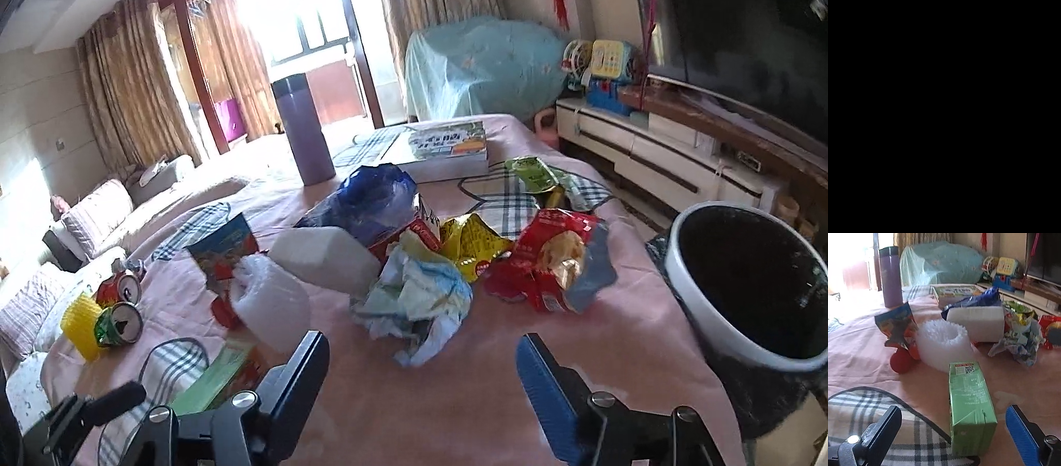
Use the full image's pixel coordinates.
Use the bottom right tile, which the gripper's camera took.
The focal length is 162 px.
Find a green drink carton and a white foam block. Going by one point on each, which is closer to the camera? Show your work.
Green drink carton: at (972, 409), depth: about 11.4 cm
White foam block: at (981, 320), depth: about 20.8 cm
Depths: 11.4 < 20.8
Answer: green drink carton
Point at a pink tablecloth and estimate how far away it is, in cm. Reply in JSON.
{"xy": [1052, 381], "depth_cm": 21.0}
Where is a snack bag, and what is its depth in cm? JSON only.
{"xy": [898, 326], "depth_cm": 20.4}
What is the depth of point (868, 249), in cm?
249.0
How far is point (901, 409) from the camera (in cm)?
17.5
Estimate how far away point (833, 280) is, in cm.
245.4
